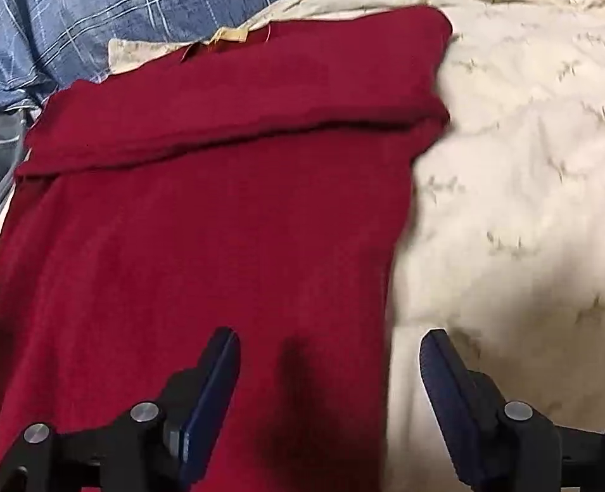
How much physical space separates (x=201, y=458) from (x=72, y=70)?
1.958ft

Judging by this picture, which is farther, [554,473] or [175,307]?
[175,307]

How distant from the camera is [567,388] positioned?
11.3 cm

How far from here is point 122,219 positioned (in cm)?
23.2

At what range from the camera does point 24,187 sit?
0.991 ft

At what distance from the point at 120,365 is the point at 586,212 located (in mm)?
232

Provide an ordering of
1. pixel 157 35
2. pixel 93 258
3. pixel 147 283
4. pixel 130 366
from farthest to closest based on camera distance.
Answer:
1. pixel 157 35
2. pixel 93 258
3. pixel 147 283
4. pixel 130 366

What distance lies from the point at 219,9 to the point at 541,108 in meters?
0.365

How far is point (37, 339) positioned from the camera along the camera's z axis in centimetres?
18.9

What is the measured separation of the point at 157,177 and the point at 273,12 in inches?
9.77

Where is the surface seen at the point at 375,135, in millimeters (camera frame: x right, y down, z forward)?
(36, -55, 189)

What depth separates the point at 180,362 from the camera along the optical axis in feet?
0.537

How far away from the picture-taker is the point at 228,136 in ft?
0.747

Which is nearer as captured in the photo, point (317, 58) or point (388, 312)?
point (388, 312)

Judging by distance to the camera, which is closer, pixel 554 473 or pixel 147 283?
pixel 554 473

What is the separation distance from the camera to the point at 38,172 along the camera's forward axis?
28.7 cm

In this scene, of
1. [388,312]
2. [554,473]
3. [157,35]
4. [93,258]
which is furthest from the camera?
[157,35]

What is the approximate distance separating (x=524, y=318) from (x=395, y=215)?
2.69 inches

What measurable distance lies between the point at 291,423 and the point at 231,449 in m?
0.028

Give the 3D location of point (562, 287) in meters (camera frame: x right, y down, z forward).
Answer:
(0.104, 0.017, 0.131)

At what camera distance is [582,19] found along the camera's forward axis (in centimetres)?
22.8

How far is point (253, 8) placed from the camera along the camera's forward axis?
37.5 cm

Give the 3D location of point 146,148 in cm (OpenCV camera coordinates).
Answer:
(-11.1, -6.8, 25.3)
